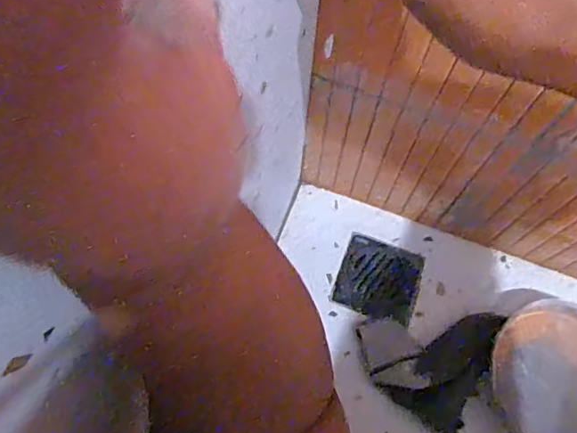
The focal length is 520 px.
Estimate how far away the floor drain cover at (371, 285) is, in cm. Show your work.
Edges: (339, 269), (417, 295)
Real size ≈ 11.8 cm
Size in the image = √((417 − 339)² + (295 − 269)²) = 82 px
Distance from the camera = focal length × real size ÷ size in the image = 520 × 11.8 ÷ 82 = 74.8 cm
